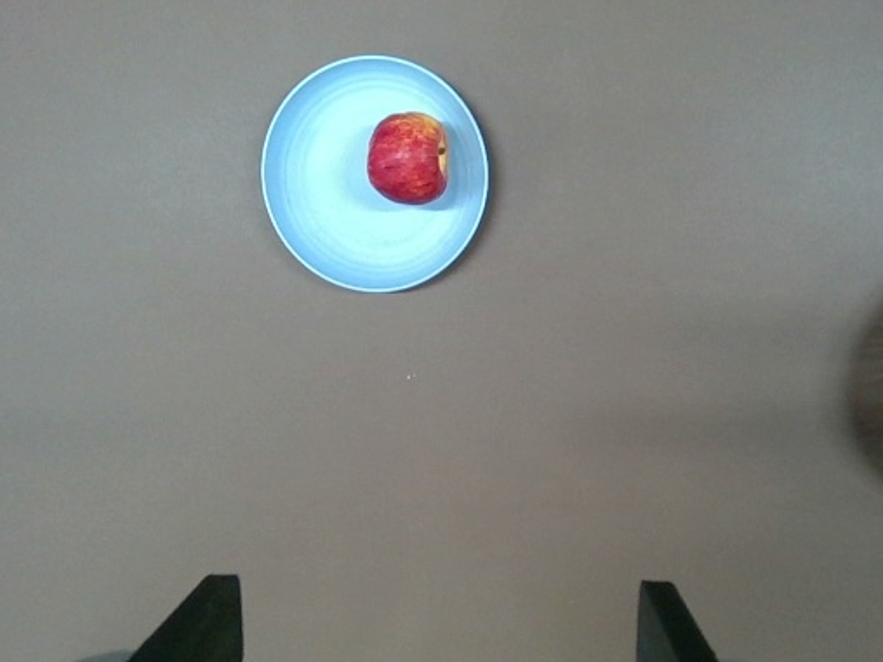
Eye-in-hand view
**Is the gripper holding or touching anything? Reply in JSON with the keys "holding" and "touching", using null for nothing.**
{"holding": null, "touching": null}

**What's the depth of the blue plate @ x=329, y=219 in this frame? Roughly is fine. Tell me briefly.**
Estimated at 609mm.

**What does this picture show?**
It shows an apple on a blue plate, seen from above, with the tips of an open gripper at the bottom of the view.

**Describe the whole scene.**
A red and yellow apple sits on a round light blue plate on a plain greyish-brown surface. Two dark gripper fingers show at the bottom edge, and a blurry brown object is partly visible at the right edge.

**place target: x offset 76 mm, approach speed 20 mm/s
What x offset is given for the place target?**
76 mm

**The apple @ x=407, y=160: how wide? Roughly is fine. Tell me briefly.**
Maybe 61mm.

